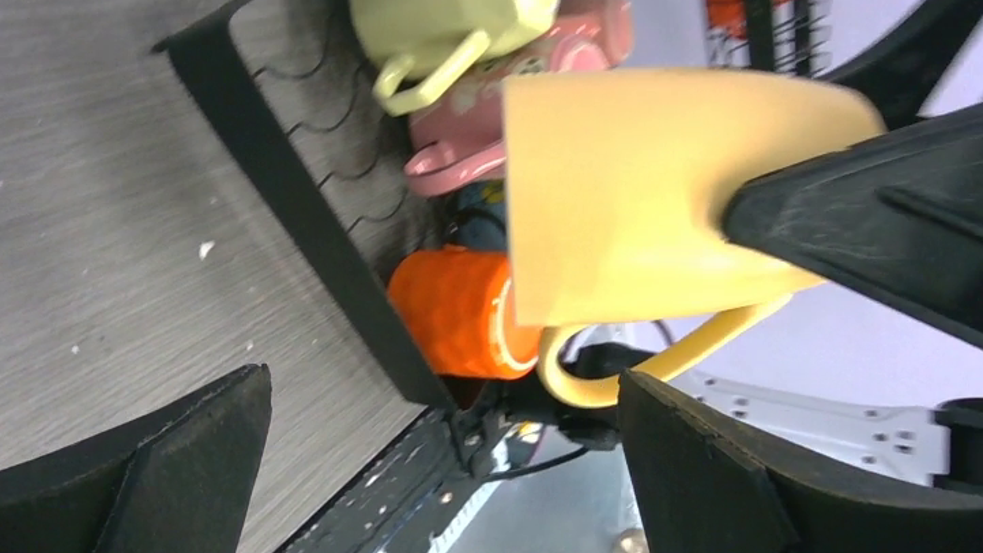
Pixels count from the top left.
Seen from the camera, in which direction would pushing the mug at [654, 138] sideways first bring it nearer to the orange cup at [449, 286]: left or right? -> left
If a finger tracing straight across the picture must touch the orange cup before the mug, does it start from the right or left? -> left
